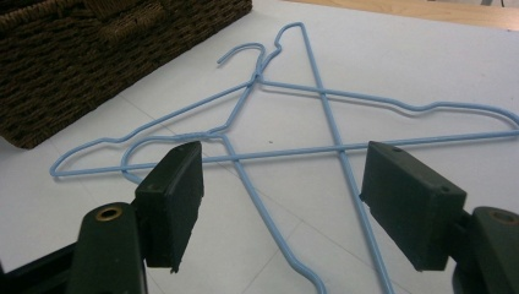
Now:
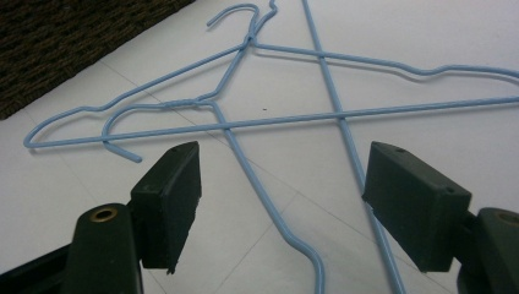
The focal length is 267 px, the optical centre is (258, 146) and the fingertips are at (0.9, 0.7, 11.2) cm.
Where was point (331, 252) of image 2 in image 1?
[332, 278]
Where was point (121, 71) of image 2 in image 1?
[139, 105]
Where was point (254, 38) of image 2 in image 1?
[260, 75]
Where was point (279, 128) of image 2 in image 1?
[284, 159]
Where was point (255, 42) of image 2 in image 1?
[261, 79]
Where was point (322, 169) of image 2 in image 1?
[324, 199]
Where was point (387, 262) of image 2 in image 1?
[385, 288]
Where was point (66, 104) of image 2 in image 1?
[88, 136]
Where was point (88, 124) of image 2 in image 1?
[108, 154]
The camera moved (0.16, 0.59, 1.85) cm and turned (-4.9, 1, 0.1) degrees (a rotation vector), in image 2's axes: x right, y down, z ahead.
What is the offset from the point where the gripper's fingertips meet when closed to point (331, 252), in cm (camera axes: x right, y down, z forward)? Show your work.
In image 1: (332, 278)
Lens distortion: small
Without the rotation = (332, 278) rotated by (4.9, -1, -0.1) degrees = (325, 250)
Disparity in x = 325 - 331 = -6 px, too small to triangulate
Estimated depth ~ 14.3 cm
Right of the camera = (x - centre x) * depth / focal length = (331 - 258) * 14.3 / 267 = 3.9 cm
Down from the camera = (y - centre y) * depth / focal length = (252 - 146) * 14.3 / 267 = 5.7 cm
Offset = (right, down, depth) - fingertips = (3.9, 5.7, 14.3) - (0.9, 0.7, 11.2) = (3.0, 5.0, 3.1) cm
Is that point where the fingertips would close? no
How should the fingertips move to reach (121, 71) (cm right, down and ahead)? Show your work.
In image 1: (139, 105)
Lens distortion: small
Without the rotation = (139, 105) rotated by (4.9, -1, -0.1) degrees = (131, 81)
Disparity in x = 131 - 121 = 10 px
Pixels from centre = 131 - 258 = -127 px
Depth = (focal length * move right - pixels from centre * move ahead) / disparity = (267 * 0.16 - (-127) * 1.85) / 10 = (42.72 - (-234.95)) / 10 = 277.67 / 10 = 27.8 cm
Right of the camera ~ -14.4 cm
Down from the camera ~ -7.9 cm
Offset = (right, down, depth) - fingertips = (-14.4, -7.9, 27.8) - (0.9, 0.7, 11.2) = (-15.3, -8.6, 16.6) cm
Is that point where the fingertips would close? no
